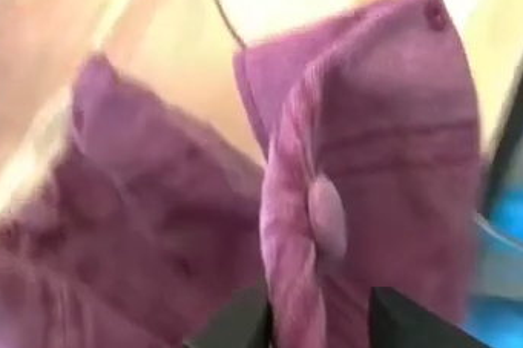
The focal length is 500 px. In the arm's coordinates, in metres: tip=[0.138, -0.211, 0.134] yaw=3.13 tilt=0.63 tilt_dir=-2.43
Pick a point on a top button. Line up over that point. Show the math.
Top button: at (325, 212)
Going straight down, the gripper lands at: (184, 281)
Error right in the picture ≈ -0.005 m (as if seen from straight overhead; perspective puts the point's pixel right of the landing spot)
Error up in the picture ≈ 0.021 m
Picture right, in the arm's axes = (cos(yaw), sin(yaw)) = (cos(3.13), sin(3.13)) = (-1.000, 0.012)
Picture up, in the arm's axes = (-sin(yaw), cos(yaw)) = (-0.012, -1.000)
Move = error right × picture right + error up × picture up = -0.005 × (-1.000, 0.012) + 0.021 × (-0.012, -1.000) = (0.005, -0.021) m
New position = tip + move = (0.138, -0.211) + (0.005, -0.021) = (0.143, -0.232) m
Length of the move = √(0.005² + (-0.021)²) = 0.022 m
Lined up to begin with (within 0.02 m)? 0.022 ≥ 0.02, so no
